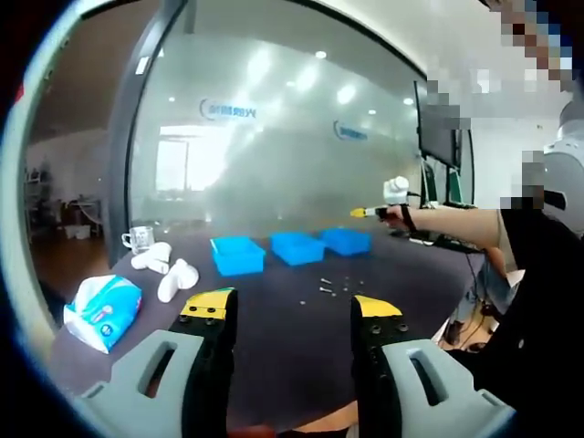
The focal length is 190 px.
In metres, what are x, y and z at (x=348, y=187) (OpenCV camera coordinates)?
(0.265, -0.137, 0.986)

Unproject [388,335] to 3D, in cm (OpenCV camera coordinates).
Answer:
(3.9, 5.2, 6.4)

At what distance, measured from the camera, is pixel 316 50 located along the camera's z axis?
793mm

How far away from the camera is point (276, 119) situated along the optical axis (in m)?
0.770

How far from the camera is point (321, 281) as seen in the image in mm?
437

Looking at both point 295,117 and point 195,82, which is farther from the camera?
point 295,117

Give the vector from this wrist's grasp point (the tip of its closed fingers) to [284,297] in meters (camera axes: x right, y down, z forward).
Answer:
(-0.024, 0.116, 0.236)

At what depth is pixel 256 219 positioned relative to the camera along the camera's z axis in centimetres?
79.8

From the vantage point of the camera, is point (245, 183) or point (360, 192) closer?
point (245, 183)

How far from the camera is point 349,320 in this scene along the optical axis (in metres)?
0.281

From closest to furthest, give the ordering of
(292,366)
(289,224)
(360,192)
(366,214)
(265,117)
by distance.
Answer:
(292,366)
(366,214)
(265,117)
(289,224)
(360,192)

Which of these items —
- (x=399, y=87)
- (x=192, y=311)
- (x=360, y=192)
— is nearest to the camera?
(x=192, y=311)

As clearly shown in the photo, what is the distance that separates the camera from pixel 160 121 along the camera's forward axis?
1.836ft

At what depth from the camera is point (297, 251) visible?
520 mm

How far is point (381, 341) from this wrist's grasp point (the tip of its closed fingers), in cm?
7.3

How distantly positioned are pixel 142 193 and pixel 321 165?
31.56 inches

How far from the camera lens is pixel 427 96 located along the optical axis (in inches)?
30.33

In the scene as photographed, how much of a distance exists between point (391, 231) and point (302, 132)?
75.9 centimetres

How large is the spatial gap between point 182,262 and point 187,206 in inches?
14.83

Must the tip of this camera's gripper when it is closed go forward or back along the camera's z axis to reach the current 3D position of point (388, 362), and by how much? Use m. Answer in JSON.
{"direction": "back", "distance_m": 0.076}

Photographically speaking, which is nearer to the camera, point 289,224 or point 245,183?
point 245,183

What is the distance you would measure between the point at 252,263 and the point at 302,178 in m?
0.515

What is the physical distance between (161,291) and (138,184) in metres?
0.537

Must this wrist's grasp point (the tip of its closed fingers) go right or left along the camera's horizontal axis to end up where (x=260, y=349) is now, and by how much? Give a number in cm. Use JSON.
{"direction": "left", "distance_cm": 4.7}

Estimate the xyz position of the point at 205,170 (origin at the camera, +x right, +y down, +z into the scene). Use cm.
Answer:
(-35.6, -16.8, 67.9)

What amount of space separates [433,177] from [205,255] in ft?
4.518

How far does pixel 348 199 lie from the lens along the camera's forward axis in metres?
0.994
